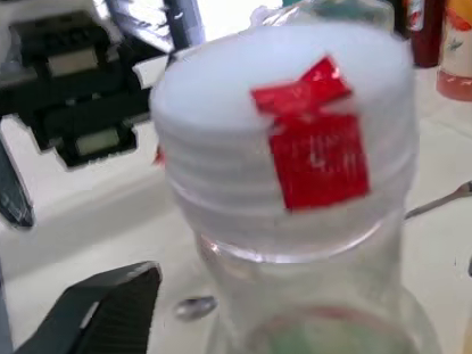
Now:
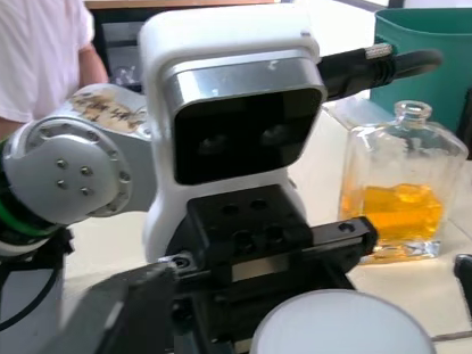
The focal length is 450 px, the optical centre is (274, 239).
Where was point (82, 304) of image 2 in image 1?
on the gripper
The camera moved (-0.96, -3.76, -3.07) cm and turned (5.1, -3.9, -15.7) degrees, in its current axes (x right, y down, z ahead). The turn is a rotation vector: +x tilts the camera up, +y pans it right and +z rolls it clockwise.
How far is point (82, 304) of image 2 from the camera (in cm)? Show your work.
Same point in image 1: it moves with the camera, so can't triangulate
Estimated depth ≈ 7.4 cm
